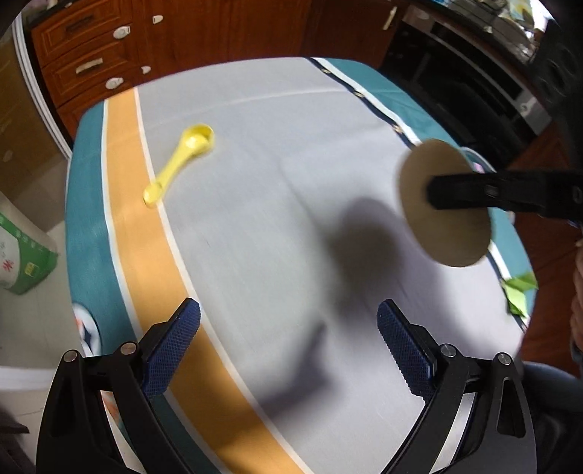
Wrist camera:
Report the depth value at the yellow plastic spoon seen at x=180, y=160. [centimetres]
18.0 centimetres
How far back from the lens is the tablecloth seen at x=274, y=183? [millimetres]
195 millimetres
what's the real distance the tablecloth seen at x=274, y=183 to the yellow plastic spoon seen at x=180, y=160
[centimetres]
8.8 centimetres
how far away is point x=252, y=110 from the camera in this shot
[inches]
9.3 inches
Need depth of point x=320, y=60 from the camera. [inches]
13.9 inches
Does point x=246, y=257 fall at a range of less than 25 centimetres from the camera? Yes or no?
yes
